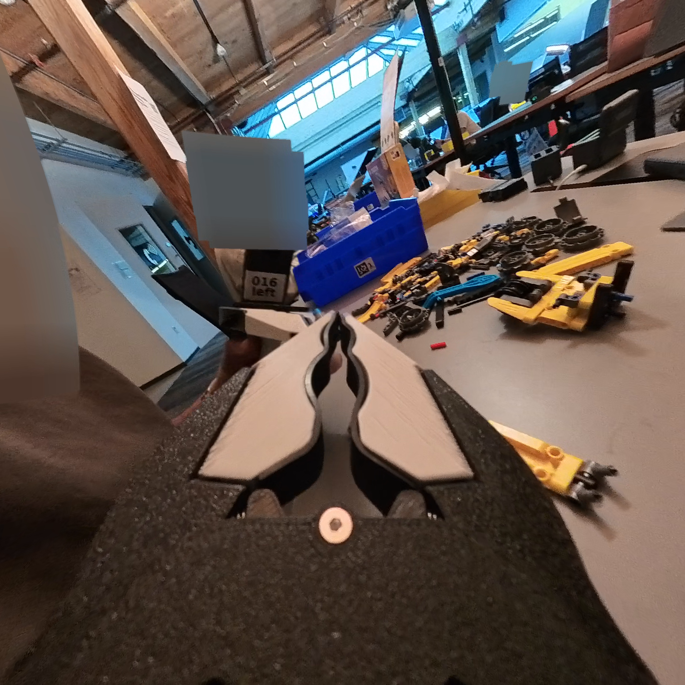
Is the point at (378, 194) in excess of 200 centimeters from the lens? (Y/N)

N

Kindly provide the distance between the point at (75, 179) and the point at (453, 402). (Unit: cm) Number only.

521.9

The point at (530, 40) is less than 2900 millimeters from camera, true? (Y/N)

N

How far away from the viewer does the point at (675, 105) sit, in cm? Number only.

273.5

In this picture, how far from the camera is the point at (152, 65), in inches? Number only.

145.3

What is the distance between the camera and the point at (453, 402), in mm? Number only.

83

